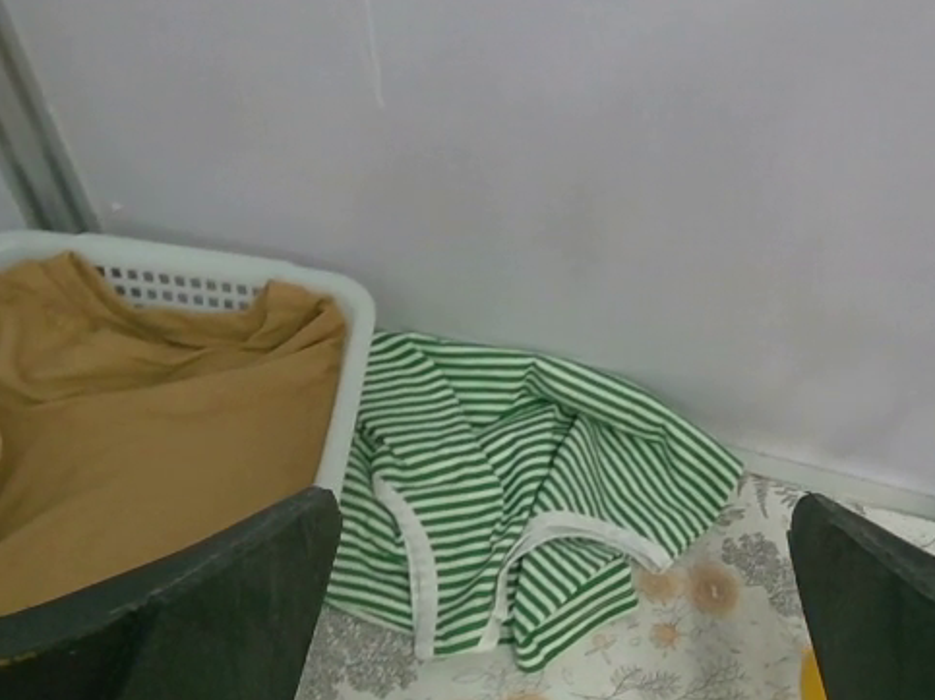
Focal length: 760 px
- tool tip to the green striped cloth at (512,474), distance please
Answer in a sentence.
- The distance from the fingertips to the green striped cloth at (512,474) is 0.407 m.
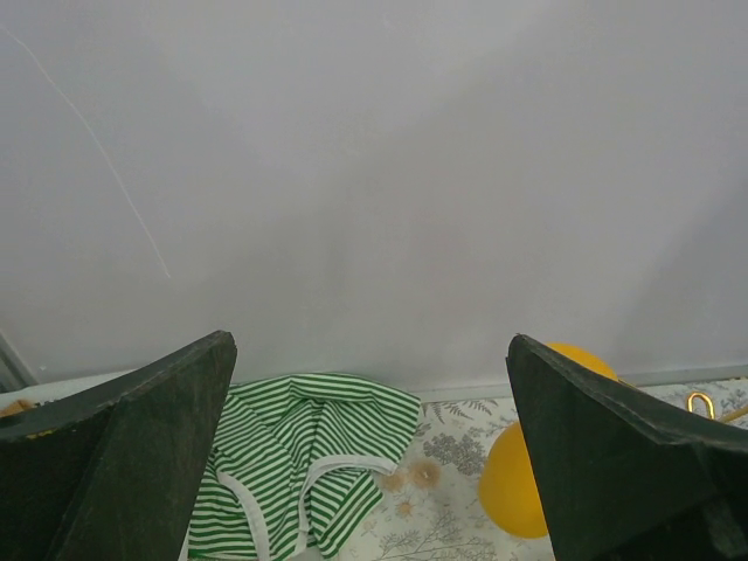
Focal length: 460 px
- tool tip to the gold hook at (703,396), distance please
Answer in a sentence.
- The distance from the fingertips to the gold hook at (703,396) is 0.312 m.
